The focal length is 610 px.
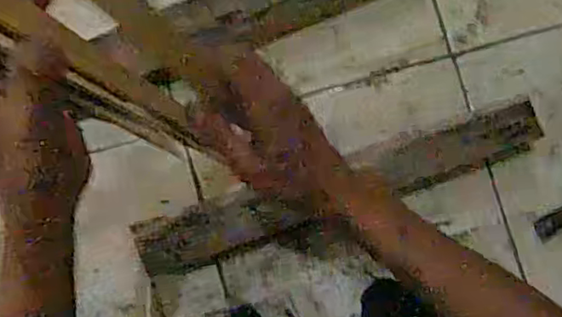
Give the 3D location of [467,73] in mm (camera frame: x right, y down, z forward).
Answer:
(200, -91, 647)

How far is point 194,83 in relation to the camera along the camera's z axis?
0.625 m

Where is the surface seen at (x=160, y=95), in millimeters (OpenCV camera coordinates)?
(-118, -61, 616)

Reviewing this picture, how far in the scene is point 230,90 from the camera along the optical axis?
2.075 ft

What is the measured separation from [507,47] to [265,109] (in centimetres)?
26.7

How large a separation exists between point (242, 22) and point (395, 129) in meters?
0.191

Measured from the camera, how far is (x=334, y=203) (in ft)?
2.060

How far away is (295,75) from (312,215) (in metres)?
0.145

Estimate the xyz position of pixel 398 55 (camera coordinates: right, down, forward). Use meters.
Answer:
(0.124, -0.109, 0.646)

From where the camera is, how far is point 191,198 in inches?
24.53

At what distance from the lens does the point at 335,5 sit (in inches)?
25.14

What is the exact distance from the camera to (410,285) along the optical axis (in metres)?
0.602

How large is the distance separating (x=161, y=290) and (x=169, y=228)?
61mm

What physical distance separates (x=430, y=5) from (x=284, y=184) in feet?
0.811

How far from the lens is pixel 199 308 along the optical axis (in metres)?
0.611

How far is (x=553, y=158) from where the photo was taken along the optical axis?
0.619m

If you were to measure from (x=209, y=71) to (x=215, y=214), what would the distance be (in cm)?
14.5

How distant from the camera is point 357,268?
24.29 inches
